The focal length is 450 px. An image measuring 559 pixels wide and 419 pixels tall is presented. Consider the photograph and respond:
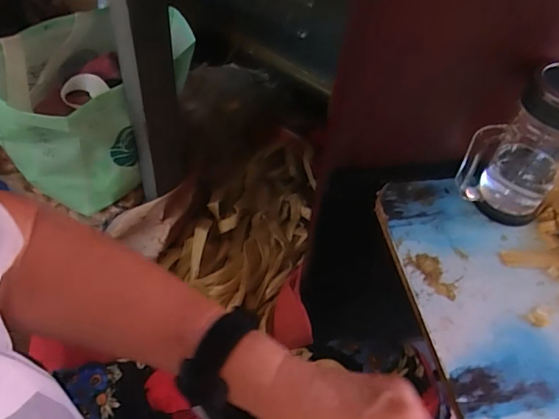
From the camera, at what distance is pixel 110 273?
0.990 ft

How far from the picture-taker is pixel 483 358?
1.305 feet

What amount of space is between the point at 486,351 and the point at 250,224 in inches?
19.75

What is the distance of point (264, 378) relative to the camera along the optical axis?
28.0 cm

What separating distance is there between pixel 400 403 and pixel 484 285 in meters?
0.223

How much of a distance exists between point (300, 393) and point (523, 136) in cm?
33.3

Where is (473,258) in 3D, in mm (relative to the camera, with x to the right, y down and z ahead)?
(201, 50, 469)

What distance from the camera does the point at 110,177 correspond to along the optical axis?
26.85 inches

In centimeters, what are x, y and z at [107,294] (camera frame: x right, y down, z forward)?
(-11.1, 5.5, 29.6)

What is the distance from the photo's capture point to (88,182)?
687 mm

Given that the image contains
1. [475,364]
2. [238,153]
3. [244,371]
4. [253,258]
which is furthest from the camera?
[238,153]

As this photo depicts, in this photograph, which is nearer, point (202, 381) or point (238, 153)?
point (202, 381)

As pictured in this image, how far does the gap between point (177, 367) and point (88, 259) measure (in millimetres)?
93

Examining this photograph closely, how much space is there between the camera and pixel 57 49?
661mm

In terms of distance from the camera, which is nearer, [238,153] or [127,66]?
[127,66]

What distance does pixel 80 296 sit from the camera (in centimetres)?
29.8

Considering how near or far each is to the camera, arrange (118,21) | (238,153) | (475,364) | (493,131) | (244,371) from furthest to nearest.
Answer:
1. (238,153)
2. (118,21)
3. (493,131)
4. (475,364)
5. (244,371)

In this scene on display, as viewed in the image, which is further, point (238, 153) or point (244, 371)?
point (238, 153)

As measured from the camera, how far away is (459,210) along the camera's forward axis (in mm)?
507

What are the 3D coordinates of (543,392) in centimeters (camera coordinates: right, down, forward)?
(22.2, 15.4, 38.3)

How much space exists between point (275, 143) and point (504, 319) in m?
0.595

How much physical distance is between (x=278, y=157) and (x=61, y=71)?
43.0cm

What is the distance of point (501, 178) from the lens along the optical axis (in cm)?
50.9
